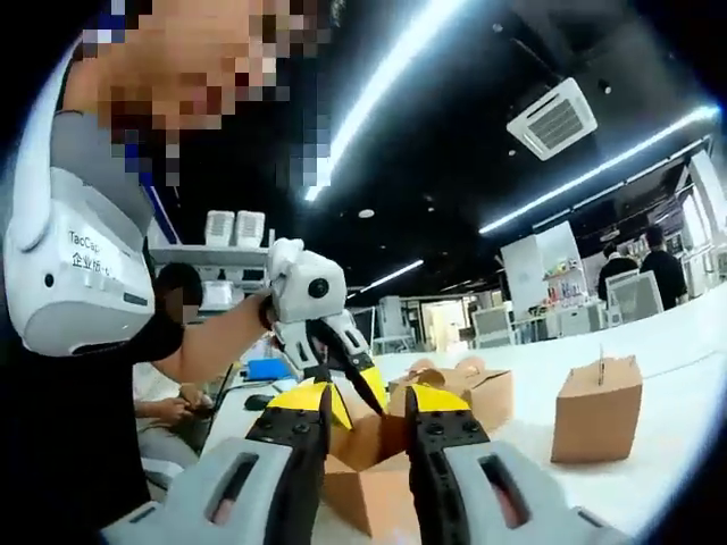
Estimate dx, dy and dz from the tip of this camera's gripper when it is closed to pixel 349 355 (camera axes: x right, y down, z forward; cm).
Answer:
(-3.0, 2.8, 10.7)

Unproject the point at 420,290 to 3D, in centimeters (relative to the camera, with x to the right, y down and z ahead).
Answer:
(128.1, 37.7, 564.9)

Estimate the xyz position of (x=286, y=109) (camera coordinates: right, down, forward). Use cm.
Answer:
(-71.2, -145.6, 165.8)

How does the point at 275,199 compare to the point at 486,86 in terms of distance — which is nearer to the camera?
the point at 486,86

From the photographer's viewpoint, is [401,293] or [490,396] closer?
[490,396]

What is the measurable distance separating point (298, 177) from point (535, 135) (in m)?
2.687

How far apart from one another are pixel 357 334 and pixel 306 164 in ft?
8.461

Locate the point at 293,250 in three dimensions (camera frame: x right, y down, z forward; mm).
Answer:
(-80, -26, 250)

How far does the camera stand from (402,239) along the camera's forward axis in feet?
14.295

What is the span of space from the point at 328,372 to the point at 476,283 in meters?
5.699

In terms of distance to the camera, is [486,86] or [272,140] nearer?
[486,86]

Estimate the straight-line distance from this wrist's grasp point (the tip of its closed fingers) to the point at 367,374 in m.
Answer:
0.101

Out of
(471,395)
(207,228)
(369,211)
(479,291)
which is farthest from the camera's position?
(479,291)

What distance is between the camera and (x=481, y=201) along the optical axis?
3276 mm

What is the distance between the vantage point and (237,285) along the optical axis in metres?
3.005

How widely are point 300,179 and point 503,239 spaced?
424.7 centimetres

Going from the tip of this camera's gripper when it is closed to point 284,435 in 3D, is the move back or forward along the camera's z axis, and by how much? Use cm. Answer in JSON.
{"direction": "back", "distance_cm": 6.5}

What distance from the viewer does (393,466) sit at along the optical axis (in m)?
0.127

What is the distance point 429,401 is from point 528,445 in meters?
0.253

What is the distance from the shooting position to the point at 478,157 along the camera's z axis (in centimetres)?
237.2

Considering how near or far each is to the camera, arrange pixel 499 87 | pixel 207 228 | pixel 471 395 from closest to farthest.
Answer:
1. pixel 471 395
2. pixel 499 87
3. pixel 207 228

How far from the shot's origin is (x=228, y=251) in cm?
197.4

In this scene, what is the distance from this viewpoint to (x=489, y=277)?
202.66 inches

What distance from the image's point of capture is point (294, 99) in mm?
1569

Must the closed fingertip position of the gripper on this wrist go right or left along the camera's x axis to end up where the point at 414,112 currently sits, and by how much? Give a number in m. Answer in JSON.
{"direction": "right", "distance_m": 0.420}

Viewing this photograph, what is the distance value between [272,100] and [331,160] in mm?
876

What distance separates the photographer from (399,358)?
1.287m
